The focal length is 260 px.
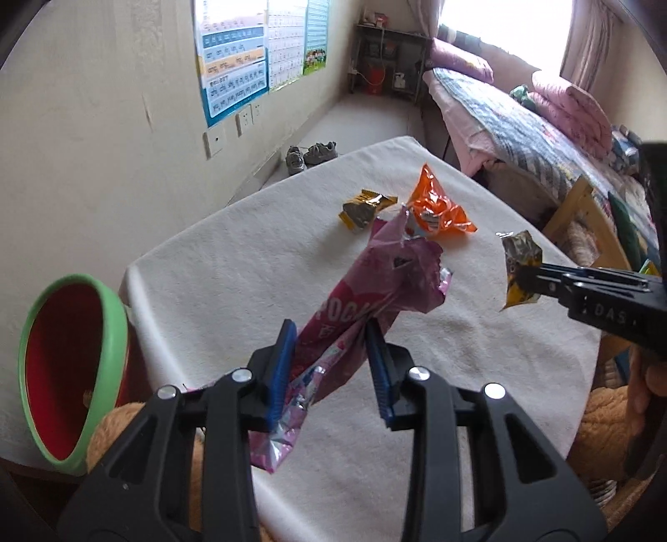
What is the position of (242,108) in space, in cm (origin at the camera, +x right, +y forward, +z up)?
(-31.2, 73.7, 53.3)

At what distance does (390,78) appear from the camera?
2.017 metres

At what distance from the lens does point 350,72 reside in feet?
6.173

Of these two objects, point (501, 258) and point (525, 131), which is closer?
point (501, 258)

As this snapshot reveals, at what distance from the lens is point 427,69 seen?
66.48 inches

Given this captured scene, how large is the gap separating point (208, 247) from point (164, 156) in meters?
0.417

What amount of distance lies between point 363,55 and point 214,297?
2.659 m

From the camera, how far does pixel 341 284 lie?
11.4 centimetres

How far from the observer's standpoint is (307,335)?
11.8cm

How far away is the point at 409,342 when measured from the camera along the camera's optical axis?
22.8cm

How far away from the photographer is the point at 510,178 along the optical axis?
0.504 m

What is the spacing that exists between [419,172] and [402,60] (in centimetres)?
244.4

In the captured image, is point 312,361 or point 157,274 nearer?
point 312,361

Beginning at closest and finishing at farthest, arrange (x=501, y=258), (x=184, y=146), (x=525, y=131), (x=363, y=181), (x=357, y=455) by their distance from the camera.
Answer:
(x=357, y=455) → (x=501, y=258) → (x=363, y=181) → (x=184, y=146) → (x=525, y=131)

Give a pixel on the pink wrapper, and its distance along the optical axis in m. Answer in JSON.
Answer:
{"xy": [375, 292], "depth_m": 0.110}

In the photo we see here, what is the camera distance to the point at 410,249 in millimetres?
105

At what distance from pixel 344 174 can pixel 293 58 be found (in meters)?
0.992

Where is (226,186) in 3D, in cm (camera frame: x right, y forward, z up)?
(-37.2, 82.0, 26.3)
